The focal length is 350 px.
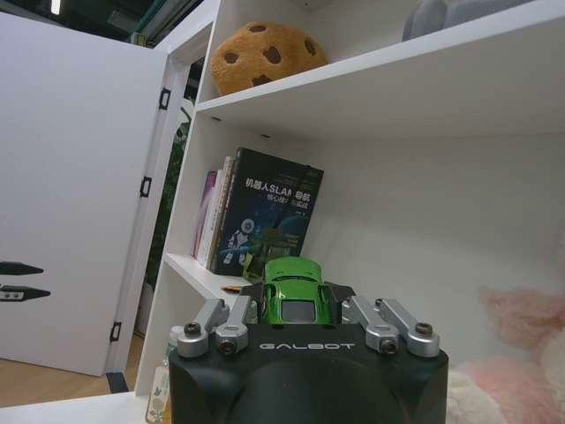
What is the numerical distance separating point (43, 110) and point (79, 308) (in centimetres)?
119.8

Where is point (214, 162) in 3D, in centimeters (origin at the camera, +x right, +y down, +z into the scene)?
(-15.2, -12.3, 81.7)

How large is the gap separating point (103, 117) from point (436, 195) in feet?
6.609

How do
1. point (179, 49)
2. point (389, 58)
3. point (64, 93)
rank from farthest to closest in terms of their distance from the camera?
point (64, 93)
point (179, 49)
point (389, 58)

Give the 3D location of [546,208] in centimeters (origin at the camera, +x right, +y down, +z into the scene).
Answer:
(31.9, -0.8, 40.6)

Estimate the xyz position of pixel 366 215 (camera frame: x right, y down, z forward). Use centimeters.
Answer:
(16.2, 0.1, 63.1)

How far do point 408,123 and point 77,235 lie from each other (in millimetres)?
2134

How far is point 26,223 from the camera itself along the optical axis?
2007 millimetres

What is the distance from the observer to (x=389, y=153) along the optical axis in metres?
0.608

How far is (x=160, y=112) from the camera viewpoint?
2103mm

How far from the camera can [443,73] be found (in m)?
0.330

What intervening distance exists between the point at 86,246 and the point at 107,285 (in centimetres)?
28.3

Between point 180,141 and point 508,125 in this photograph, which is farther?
point 180,141

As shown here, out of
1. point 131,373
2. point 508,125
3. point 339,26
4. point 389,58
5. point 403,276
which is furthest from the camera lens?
point 131,373

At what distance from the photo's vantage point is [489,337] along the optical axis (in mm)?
434

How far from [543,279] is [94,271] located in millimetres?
2291

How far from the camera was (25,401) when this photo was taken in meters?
1.809

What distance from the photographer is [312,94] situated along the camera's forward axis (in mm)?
480

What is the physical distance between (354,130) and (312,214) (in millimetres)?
217

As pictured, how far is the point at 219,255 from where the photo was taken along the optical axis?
686 millimetres

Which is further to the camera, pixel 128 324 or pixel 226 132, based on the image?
pixel 128 324

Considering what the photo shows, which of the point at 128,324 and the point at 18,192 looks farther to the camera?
the point at 128,324

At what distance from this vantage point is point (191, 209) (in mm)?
803
